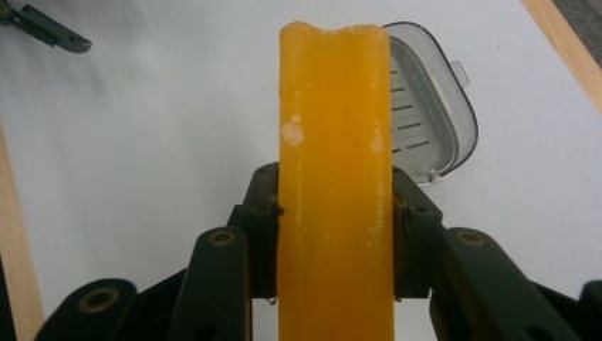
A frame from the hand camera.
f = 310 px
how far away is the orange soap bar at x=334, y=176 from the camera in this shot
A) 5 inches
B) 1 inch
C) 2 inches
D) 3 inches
D
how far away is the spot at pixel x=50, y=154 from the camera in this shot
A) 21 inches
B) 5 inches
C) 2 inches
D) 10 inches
D
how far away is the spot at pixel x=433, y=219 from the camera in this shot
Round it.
3 inches.
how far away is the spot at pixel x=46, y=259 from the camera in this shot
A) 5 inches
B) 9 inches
B
